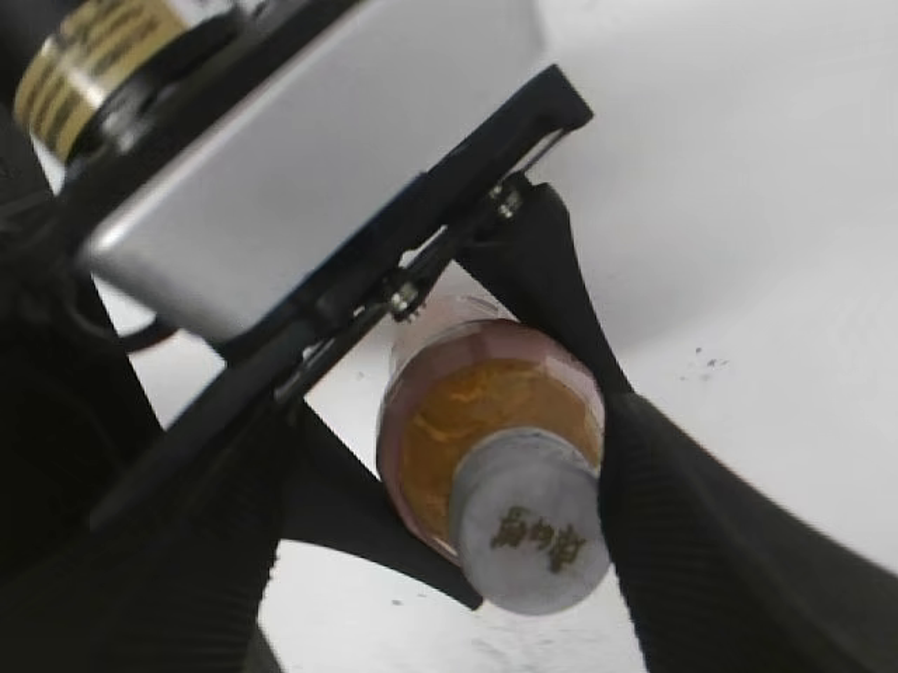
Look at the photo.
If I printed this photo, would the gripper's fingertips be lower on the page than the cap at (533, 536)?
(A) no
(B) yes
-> (A) no
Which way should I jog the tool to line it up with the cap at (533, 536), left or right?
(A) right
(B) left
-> (A) right
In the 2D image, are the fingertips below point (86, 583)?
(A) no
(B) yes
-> (A) no
